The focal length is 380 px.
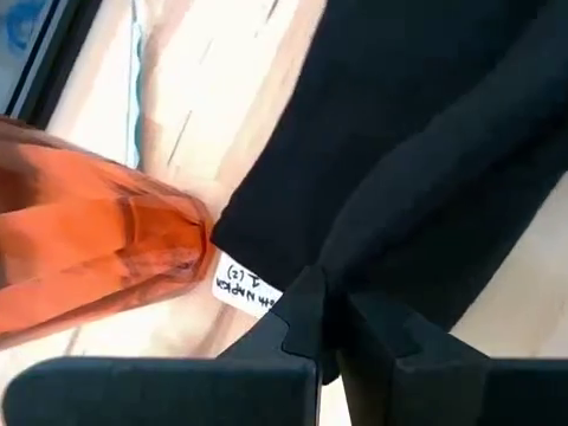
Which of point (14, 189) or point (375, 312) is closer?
point (375, 312)

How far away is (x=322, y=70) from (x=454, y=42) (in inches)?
2.44

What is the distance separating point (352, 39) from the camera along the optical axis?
0.188m

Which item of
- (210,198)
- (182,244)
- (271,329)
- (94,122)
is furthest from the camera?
(94,122)

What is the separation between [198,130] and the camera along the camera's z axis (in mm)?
226

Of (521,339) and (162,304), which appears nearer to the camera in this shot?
(521,339)

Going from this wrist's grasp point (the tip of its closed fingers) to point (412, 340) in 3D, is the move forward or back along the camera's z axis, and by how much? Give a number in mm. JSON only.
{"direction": "back", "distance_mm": 47}

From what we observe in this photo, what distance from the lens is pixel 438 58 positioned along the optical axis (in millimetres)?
173

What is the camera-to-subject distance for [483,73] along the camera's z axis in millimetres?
165

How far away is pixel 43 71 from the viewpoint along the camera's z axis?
25.9cm

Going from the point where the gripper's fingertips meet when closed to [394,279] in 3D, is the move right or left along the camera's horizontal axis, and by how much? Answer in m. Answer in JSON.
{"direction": "right", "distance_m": 0.034}

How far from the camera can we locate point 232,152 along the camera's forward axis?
0.708ft

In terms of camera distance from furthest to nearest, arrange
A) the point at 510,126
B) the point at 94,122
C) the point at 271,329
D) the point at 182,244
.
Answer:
the point at 94,122 > the point at 182,244 > the point at 510,126 > the point at 271,329

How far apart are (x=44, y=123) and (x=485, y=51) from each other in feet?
0.908

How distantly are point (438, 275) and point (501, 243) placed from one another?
0.029 metres

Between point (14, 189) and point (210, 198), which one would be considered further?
point (210, 198)

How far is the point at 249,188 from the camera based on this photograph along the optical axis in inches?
7.95

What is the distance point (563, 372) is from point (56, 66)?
31.4 centimetres

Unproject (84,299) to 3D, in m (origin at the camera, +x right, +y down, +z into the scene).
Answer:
(-0.070, 0.031, 0.135)

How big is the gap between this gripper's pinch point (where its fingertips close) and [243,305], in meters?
0.106

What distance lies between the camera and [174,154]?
23.0 centimetres

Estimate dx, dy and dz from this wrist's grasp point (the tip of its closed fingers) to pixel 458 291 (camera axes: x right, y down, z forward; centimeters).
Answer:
(6.2, 1.4, 5.2)

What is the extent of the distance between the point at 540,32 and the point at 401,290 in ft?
0.393

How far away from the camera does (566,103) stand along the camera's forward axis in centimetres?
14.4

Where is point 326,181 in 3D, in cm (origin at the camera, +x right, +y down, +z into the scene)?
(2.1, -1.5, 18.8)

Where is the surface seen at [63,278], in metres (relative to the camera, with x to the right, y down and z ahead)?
(-0.070, 0.021, 0.123)

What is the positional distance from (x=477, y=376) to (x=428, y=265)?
0.131 m
